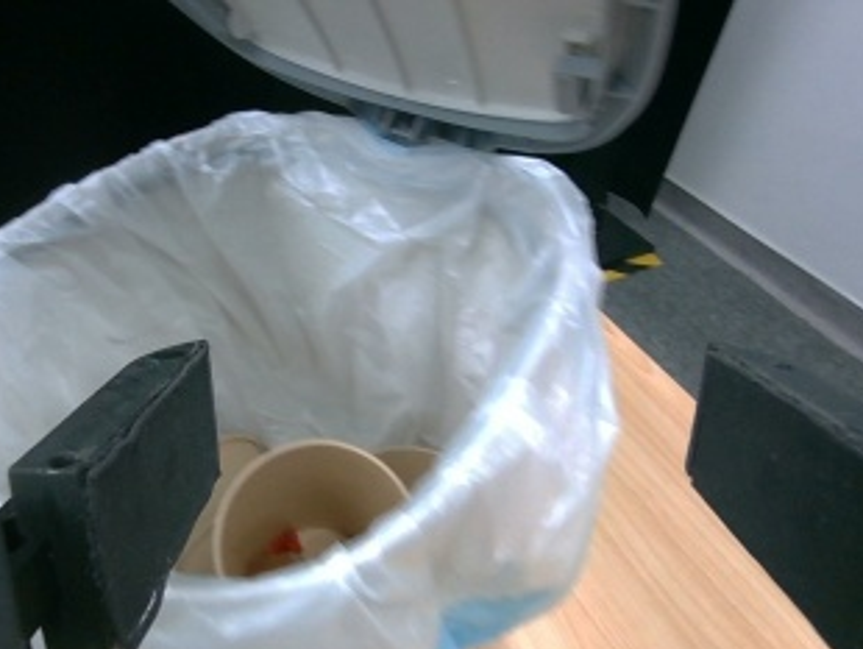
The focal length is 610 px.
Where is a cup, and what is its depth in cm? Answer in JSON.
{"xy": [313, 494], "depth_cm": 29.9}
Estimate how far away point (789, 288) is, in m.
1.47
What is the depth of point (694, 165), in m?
1.62
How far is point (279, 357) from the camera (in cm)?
35.2
